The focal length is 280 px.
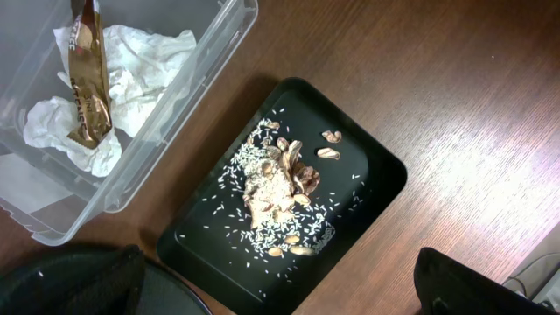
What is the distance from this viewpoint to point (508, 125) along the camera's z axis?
360mm

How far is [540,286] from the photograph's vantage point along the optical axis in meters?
1.178

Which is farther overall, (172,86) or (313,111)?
(313,111)

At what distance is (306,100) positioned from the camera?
1.135 ft

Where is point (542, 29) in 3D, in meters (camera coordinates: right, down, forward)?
(0.321, -0.155, 0.342)

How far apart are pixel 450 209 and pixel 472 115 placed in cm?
12.5

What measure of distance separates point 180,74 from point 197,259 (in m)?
0.246

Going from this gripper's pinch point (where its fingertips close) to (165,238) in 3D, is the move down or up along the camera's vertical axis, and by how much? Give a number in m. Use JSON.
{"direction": "down", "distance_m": 0.068}

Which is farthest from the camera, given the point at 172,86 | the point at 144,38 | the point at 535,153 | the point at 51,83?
the point at 535,153

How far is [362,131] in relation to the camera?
1.070ft

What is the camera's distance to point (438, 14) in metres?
0.339

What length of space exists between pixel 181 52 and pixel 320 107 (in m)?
0.174

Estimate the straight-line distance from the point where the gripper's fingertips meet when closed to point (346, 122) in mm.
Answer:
261

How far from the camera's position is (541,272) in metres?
1.169

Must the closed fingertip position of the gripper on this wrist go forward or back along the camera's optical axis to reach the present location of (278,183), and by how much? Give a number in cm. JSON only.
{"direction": "forward", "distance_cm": 26.0}

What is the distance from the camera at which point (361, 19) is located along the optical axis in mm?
339

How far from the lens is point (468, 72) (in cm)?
34.9

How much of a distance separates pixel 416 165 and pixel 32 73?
1.604 feet

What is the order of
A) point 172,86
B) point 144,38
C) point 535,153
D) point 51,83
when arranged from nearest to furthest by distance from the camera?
point 172,86 → point 144,38 → point 51,83 → point 535,153

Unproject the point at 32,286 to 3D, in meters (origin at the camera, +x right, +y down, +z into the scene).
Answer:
(-0.331, 0.175, 0.380)

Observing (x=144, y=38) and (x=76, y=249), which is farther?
(x=76, y=249)

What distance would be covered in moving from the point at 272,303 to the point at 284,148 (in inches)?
8.44

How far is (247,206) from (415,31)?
0.984ft

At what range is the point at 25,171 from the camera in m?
0.318

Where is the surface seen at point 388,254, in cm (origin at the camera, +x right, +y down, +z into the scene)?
(15.2, 13.2, 38.5)

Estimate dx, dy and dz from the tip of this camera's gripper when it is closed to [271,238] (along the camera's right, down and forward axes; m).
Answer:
(-0.007, 0.072, 0.279)

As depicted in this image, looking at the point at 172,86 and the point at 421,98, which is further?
the point at 421,98
